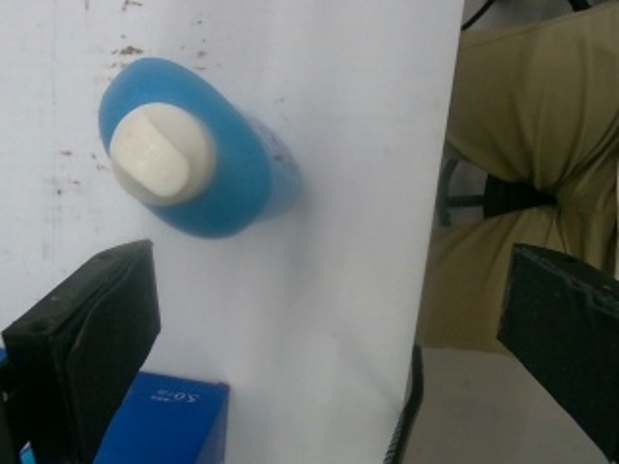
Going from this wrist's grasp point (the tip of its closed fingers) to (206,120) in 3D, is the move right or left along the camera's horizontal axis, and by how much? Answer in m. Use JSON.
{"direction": "left", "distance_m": 0.038}

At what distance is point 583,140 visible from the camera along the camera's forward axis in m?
0.427

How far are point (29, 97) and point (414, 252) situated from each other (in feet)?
1.065

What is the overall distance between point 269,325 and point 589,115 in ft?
1.193

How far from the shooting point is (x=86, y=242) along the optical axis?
33.1 centimetres

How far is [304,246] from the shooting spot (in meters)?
0.326

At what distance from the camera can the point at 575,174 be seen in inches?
17.68

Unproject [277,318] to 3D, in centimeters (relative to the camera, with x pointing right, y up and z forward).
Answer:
(-2.6, -6.8, 33.3)

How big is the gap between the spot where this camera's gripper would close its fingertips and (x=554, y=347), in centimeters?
5.5

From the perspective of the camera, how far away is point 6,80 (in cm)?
31.7

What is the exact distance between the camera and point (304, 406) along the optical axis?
0.342 meters

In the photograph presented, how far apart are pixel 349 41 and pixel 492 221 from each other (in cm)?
29.5

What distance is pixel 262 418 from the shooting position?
1.130 feet

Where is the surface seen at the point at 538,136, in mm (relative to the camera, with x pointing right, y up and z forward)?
(233, 98, 440)

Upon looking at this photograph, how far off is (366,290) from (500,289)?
19.8 centimetres

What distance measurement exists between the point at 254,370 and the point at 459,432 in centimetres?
79.3

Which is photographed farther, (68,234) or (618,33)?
(618,33)

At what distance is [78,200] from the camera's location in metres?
0.327

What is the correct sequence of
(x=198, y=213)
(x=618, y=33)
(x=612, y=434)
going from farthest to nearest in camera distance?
1. (x=618, y=33)
2. (x=198, y=213)
3. (x=612, y=434)

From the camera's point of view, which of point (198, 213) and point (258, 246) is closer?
point (198, 213)

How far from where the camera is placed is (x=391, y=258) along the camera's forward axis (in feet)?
1.066

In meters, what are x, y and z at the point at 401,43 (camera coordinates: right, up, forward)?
(0.065, 0.136, 0.305)

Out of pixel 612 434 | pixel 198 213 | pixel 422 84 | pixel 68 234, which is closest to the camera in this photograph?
pixel 612 434

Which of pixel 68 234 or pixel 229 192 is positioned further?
pixel 68 234

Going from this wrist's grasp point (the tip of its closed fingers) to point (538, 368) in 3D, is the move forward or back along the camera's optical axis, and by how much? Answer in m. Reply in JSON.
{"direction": "back", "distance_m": 0.025}

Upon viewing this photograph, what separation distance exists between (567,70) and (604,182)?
11.6 centimetres

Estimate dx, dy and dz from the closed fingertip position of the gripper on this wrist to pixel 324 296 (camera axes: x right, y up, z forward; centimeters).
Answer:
(0.7, -4.3, 21.6)
